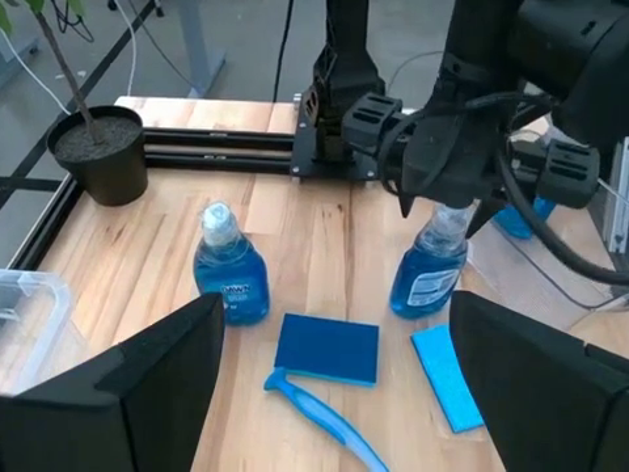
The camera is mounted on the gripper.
How far does the camera sit from the spot at pixel 463,192? Round it.
27 centimetres.

What's the camera depth reading for the spot at pixel 613,51? Round it.
19 centimetres.

Now find how far the spot at pixel 547,392 is from the spot at pixel 463,357. Round it.
3 centimetres.

What's the as-the-crow-flies distance from the spot at pixel 237,66 to the spot at pixel 186,199? Round it.
213 centimetres.

Distance between the spot at pixel 613,51 and the spot at pixel 400,47 please
Round it.
278 centimetres.

what depth is the spot at pixel 186,199 at
Round it.
60 centimetres.

I'd like the distance from the camera to the spot at pixel 237,66. Round it.
249 centimetres.

The spot at pixel 547,392 and the spot at pixel 463,357: which one is nearer to the camera?
The spot at pixel 547,392.

